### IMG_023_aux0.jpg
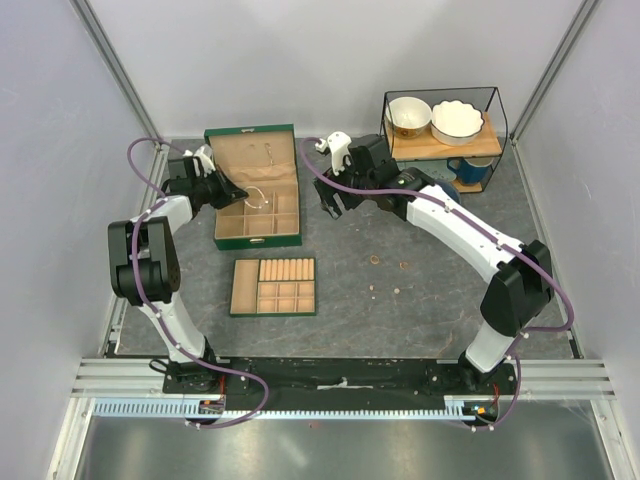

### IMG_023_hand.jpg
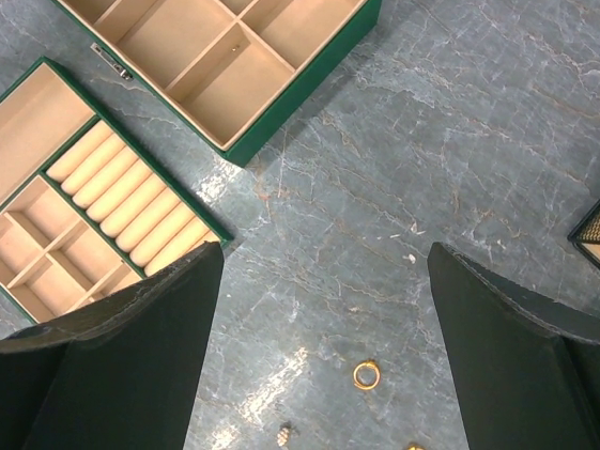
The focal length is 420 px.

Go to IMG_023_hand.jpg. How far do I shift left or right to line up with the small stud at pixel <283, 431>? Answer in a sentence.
The sideways correction needed to align the end effector with the small stud at pixel <283, 431> is 3.6 centimeters left.
